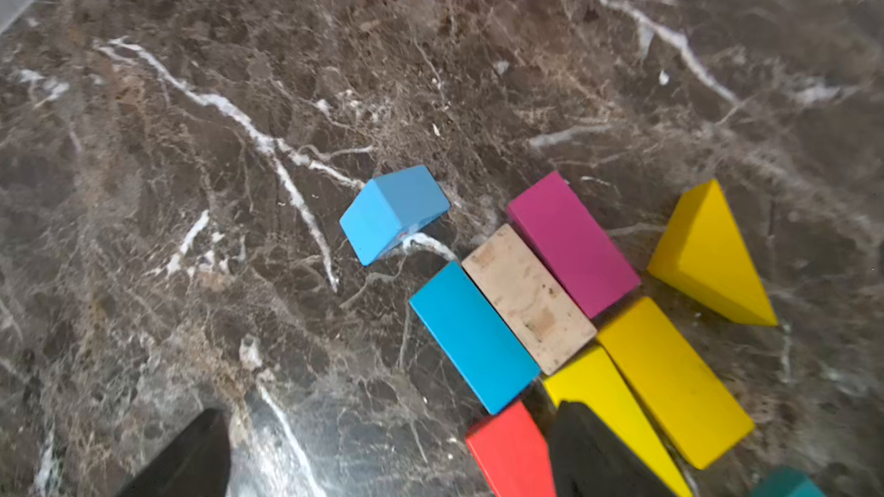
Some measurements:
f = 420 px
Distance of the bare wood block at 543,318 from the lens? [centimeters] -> roughly 19.4 centimeters
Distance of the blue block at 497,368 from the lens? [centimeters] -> roughly 19.2 centimeters
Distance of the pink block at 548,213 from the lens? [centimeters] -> roughly 20.3 centimeters
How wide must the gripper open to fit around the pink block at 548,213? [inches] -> roughly 1.2 inches
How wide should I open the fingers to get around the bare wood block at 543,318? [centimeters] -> roughly 2.9 centimeters
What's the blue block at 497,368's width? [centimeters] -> roughly 2.9 centimeters
